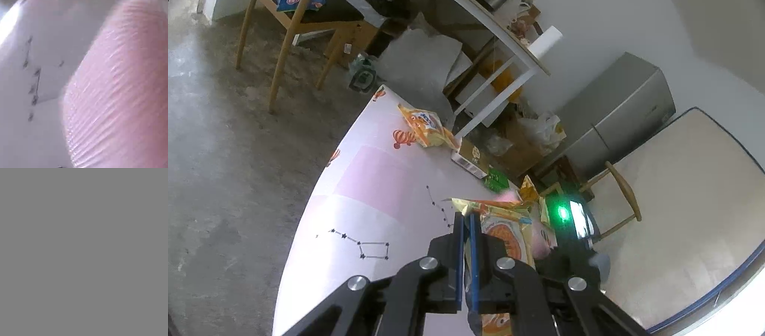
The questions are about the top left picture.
Q: Can you measure the spot at (47, 124) to the spot at (74, 37)?
[A] 0.17 m [B] 0.08 m [C] 0.04 m
A: [B]
Q: how far apart the spot at (54, 34) and the spot at (31, 83)
[A] 0.05 m [B] 0.03 m
A: [A]
Q: What's the depth of the spot at (47, 124) in this frame?
[A] 0.14 m [B] 0.26 m
A: [A]
Q: Any idea how far the spot at (49, 55) is from the spot at (18, 112)?
[A] 0.06 m [B] 0.12 m
A: [A]
Q: Is the spot at (31, 83) more remote from the camera than the spot at (72, 11)?
[A] Yes [B] No
A: [B]
